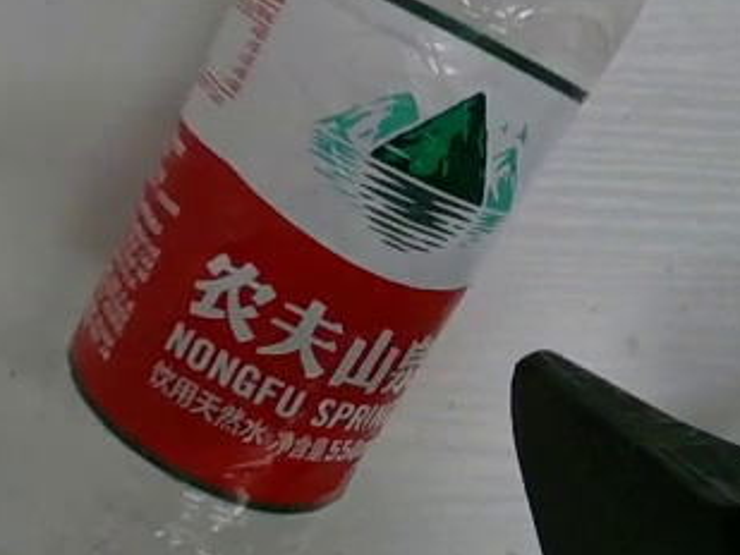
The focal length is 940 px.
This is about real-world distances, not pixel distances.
Measure the spot at (439, 541) to the spot at (195, 388), straight line. -> Straight line: 4.0 inches.
Check which of the spot at (482, 429) and the spot at (374, 166) is farther from the camera. -> The spot at (482, 429) is more distant.
Calculate the distance from the spot at (374, 166) to the spot at (650, 364). -> Estimated: 4.1 inches.
Compute the depth of the spot at (439, 541) in camera coordinates. -> Close to 9.2 inches.
